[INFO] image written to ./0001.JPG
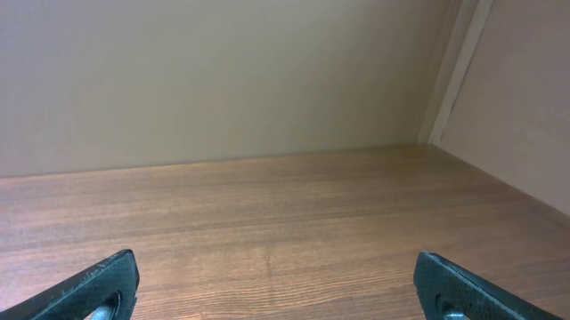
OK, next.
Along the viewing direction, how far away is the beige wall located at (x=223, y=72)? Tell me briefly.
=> About 54.2 centimeters from the camera.
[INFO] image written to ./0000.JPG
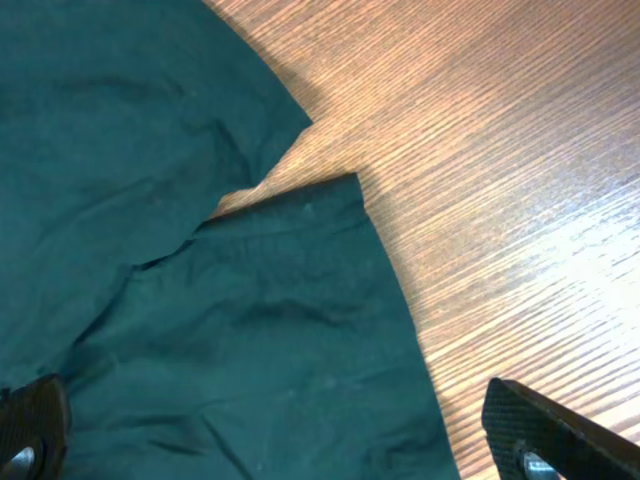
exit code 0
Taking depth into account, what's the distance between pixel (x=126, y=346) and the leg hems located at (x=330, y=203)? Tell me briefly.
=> Estimated: 18.8 centimeters.
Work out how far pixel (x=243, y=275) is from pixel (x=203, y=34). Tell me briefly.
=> Somewhere around 16.9 centimeters.
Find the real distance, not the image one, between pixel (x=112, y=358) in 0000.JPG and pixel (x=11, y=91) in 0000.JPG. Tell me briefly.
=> 21.1 centimeters or so.
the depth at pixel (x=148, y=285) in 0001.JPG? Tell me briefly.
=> I'd say 32.3 centimeters.
